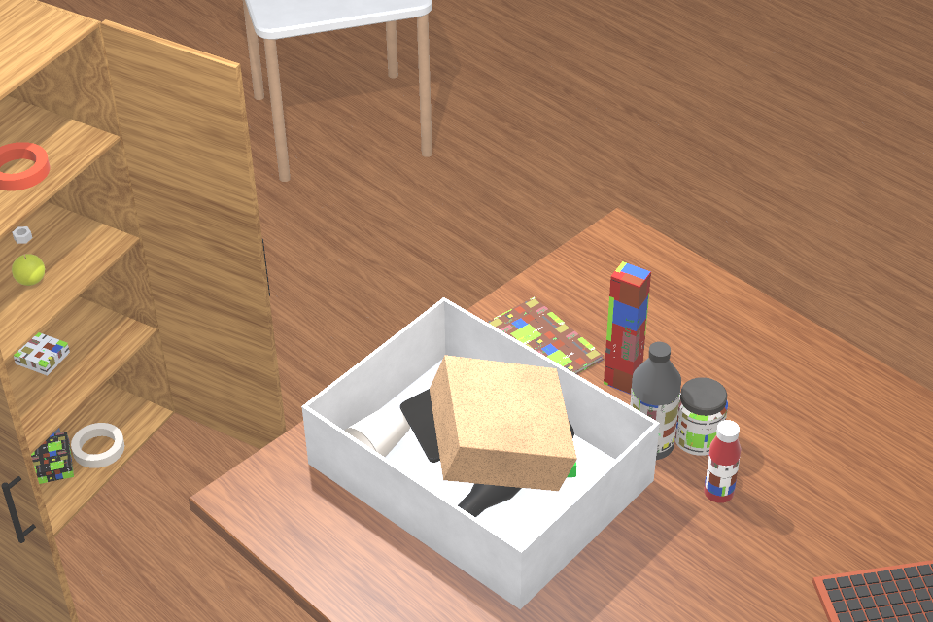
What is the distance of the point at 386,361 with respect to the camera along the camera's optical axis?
2350 mm

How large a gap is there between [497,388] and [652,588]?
0.342 m

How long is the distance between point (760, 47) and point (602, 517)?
104.81 inches

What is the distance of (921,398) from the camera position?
7.895ft

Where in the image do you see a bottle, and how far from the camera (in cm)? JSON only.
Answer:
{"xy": [723, 463], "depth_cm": 220.3}

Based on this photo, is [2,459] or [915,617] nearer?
[915,617]

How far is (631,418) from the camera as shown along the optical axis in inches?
88.18

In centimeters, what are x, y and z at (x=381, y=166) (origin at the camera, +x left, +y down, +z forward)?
(22.2, -37.7, 416.9)

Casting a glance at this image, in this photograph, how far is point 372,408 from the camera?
93.73 inches

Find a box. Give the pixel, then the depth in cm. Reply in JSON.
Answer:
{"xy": [626, 325], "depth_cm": 233.2}

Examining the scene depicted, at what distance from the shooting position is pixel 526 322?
252.6 centimetres

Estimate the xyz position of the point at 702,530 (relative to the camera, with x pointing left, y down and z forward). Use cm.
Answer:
(-32.8, 30.5, 222.3)

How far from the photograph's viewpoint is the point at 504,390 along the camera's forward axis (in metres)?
2.192

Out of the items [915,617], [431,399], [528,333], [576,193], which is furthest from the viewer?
[576,193]

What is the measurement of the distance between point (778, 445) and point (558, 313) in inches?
16.71

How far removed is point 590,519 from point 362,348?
1.559 m

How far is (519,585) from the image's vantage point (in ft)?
6.868

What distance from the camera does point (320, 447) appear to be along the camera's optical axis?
2.269m

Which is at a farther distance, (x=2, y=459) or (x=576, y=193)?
(x=576, y=193)
